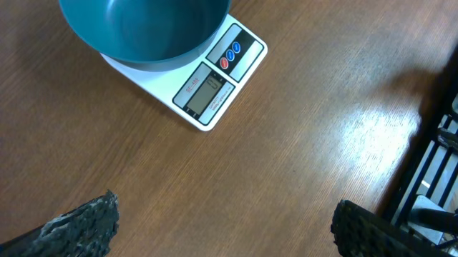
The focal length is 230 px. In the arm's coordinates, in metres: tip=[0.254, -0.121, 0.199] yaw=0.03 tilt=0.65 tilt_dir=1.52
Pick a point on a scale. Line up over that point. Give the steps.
Scale: at (197, 88)
Where the gripper would land: (217, 185)
Gap right in the image ≈ -0.028 m
Gap up in the image ≈ 0.122 m
Image right, in the arm's axes = (cos(yaw), sin(yaw)) = (cos(0.03), sin(0.03)) = (1.000, 0.030)
Image up, in the arm's axes = (-sin(yaw), cos(yaw)) = (-0.030, 1.000)
Move = gap right × image right + gap up × image up = -0.028 × (1.000, 0.030) + 0.122 × (-0.030, 1.000) = (-0.032, 0.121) m
Target = tip + move = (0.254, -0.121) + (-0.032, 0.121) = (0.222, 0.000) m
Length of the move = √((-0.032)² + 0.121²) = 0.125 m
Lined up before the move (within 0.02 m)? 0.125 ≥ 0.02, so no
